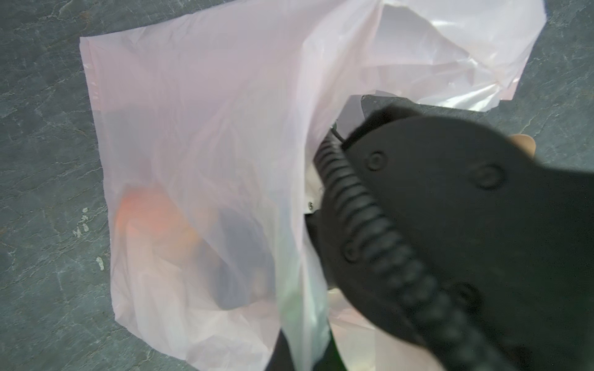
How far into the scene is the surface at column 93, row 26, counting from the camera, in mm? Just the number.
291
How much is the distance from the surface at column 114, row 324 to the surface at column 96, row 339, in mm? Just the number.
27
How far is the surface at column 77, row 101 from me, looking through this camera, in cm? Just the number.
28
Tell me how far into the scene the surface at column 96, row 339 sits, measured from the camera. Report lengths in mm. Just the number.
268
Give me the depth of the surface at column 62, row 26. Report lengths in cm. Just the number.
29
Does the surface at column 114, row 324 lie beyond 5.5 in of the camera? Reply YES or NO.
YES
